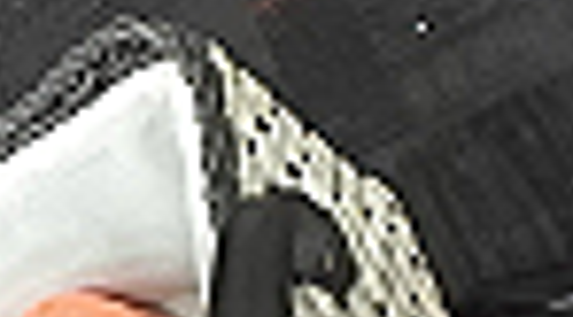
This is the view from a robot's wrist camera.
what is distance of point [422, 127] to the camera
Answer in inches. 31.1 in.
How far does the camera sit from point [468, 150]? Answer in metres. Close to 0.768 m.
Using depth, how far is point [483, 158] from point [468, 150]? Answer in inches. I get 0.7 in.
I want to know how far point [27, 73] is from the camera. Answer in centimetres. The depth is 106.5 cm.
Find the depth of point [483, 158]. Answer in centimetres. I'd say 76.2 cm.
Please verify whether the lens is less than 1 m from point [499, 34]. Yes.
